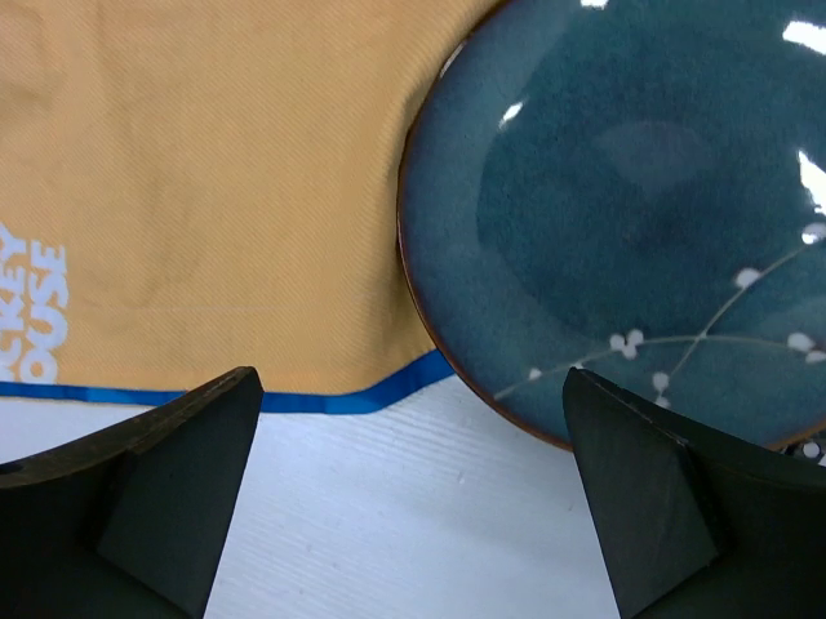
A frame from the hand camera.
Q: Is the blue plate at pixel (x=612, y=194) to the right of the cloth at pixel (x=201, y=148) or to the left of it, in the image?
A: right
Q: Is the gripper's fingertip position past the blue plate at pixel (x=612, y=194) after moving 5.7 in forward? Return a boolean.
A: true
